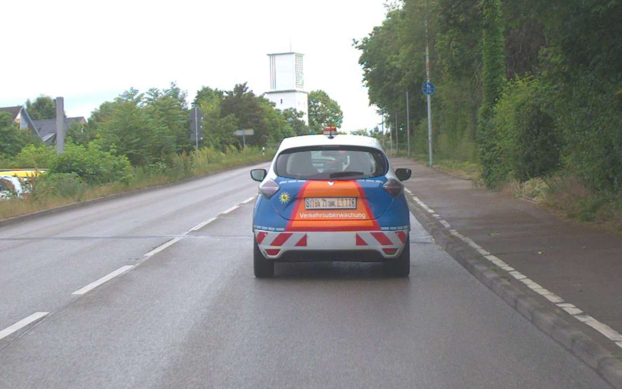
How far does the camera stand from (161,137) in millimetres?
59722

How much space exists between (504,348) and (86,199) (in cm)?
2801

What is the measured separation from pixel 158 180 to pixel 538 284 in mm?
38001

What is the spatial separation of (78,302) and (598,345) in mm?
6034

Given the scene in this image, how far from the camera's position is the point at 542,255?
19460 mm

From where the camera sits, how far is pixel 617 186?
2711 cm

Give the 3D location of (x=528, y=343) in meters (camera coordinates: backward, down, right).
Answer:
(-12.47, 1.09, 1.60)

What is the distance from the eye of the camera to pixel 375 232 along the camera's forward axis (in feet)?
56.5

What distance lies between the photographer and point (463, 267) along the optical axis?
64.8ft

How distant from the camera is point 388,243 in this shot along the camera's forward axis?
56.5 feet

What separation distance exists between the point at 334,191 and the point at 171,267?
11.8 ft

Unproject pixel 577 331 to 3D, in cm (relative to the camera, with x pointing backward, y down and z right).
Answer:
(-1236, 99, 195)

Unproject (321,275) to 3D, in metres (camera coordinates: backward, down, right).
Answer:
(-17.25, 0.82, 0.10)

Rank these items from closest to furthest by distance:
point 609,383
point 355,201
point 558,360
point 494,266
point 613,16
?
point 609,383 → point 558,360 → point 355,201 → point 494,266 → point 613,16

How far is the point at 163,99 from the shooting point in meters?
65.1

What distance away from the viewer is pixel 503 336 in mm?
13032

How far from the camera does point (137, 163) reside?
4944 centimetres

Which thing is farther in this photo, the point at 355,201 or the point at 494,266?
the point at 494,266

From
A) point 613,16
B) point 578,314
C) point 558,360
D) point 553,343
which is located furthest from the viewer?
point 613,16

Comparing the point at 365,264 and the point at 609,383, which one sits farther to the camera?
the point at 365,264

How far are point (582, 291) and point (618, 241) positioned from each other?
5.97m

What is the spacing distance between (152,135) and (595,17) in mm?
35442

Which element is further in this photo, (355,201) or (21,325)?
(355,201)
